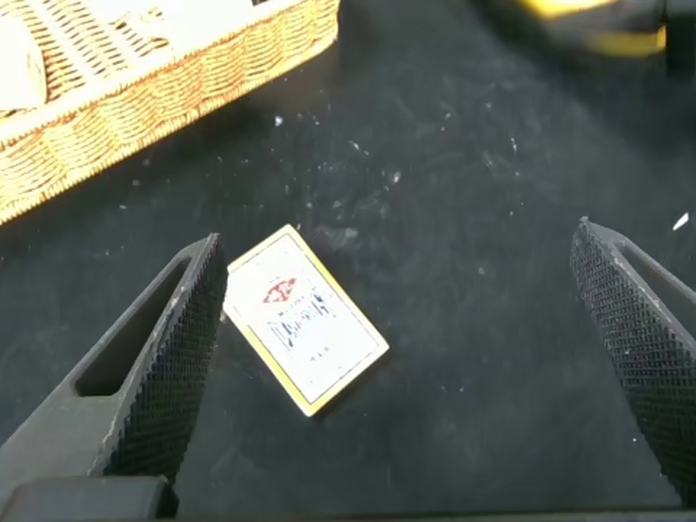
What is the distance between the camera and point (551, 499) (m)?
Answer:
0.275m, roughly.
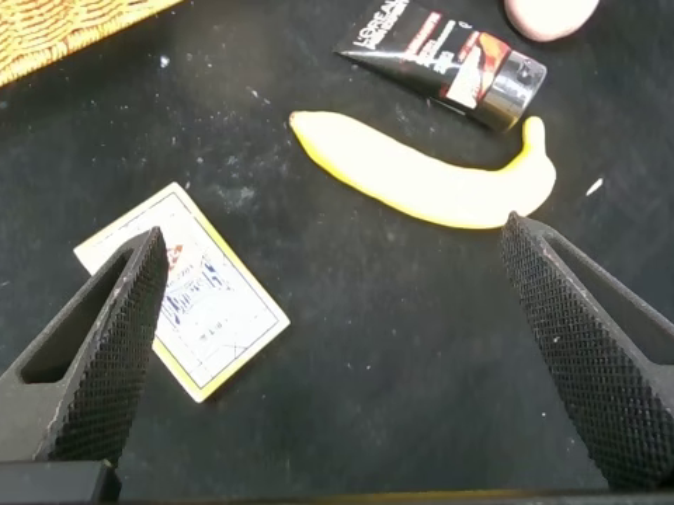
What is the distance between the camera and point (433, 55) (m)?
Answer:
0.294m, roughly.
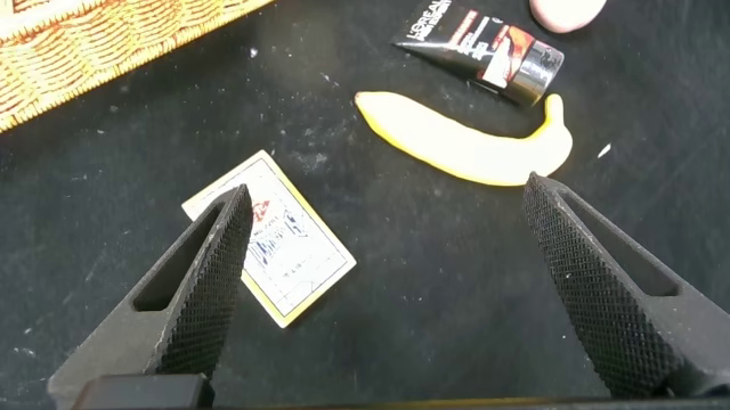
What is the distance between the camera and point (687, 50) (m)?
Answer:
0.399m, roughly.
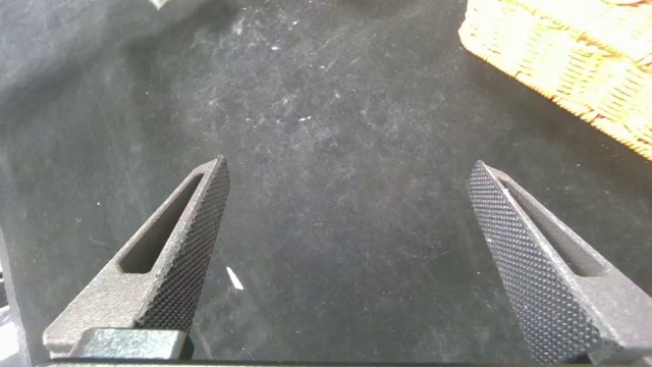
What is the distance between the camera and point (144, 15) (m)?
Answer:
0.433m, roughly.
